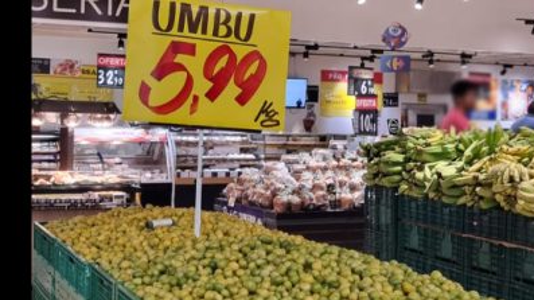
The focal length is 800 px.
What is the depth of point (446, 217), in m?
5.64
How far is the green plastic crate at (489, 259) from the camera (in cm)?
514.5
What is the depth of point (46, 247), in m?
4.98
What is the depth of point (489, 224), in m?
5.17
